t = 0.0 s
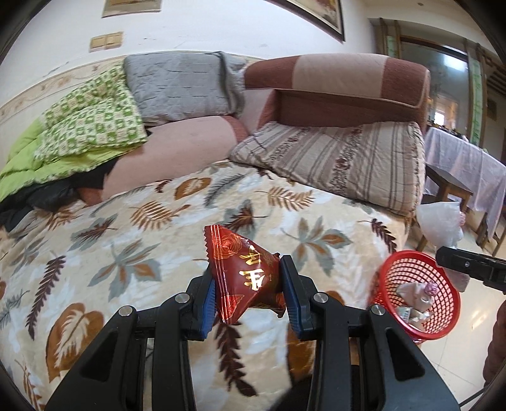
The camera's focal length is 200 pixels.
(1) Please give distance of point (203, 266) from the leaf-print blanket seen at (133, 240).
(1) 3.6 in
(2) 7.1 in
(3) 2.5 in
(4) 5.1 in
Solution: (2)
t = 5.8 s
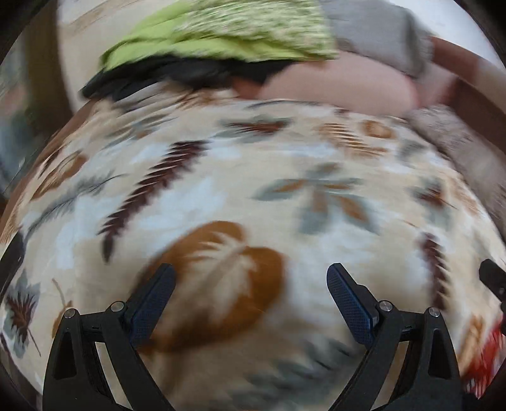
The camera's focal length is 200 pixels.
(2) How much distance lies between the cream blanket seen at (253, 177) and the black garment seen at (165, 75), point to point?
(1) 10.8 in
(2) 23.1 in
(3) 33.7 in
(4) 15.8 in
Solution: (4)
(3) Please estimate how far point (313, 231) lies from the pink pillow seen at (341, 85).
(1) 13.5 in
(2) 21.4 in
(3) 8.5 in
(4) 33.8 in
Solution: (2)
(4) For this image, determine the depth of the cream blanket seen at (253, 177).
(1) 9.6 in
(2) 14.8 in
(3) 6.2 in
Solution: (1)
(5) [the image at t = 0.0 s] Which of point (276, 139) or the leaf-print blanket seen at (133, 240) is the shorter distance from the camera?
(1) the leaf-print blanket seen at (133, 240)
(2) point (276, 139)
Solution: (1)
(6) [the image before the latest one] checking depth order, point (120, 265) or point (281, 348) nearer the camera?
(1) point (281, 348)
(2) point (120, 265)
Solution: (1)
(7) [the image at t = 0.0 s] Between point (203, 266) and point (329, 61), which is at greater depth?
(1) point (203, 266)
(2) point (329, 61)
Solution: (2)
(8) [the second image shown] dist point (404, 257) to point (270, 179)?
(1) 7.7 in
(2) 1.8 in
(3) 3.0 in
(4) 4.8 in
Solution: (1)
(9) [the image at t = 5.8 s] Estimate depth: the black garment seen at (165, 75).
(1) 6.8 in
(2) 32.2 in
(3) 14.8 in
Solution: (3)
